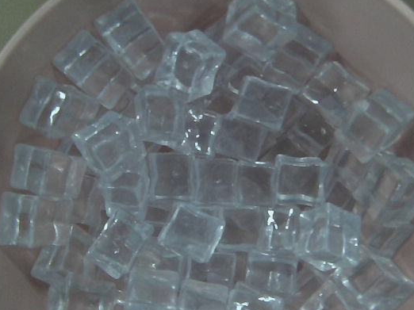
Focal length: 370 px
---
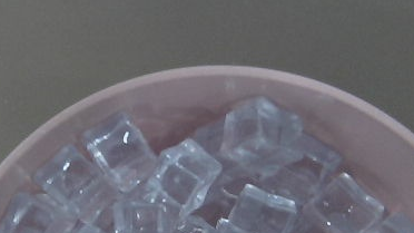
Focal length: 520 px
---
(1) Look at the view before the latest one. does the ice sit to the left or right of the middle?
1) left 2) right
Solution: 1)
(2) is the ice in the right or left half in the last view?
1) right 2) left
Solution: 2)
